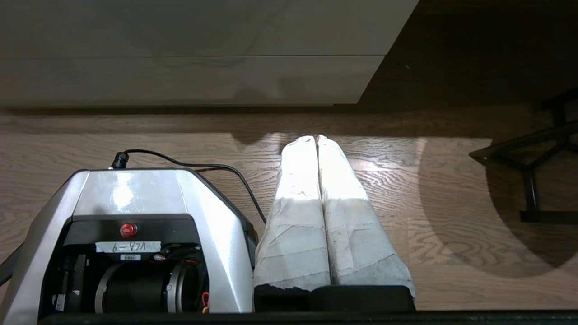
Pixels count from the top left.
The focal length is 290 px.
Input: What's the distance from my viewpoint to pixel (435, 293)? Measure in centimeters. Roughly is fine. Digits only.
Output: 78
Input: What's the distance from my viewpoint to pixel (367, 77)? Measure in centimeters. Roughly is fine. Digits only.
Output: 69
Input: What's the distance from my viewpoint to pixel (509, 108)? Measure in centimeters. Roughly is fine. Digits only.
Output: 85
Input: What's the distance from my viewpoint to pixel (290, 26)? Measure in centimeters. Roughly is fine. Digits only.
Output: 51
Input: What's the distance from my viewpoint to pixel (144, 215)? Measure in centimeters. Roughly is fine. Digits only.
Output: 57
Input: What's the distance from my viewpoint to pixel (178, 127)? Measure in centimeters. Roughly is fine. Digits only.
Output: 86
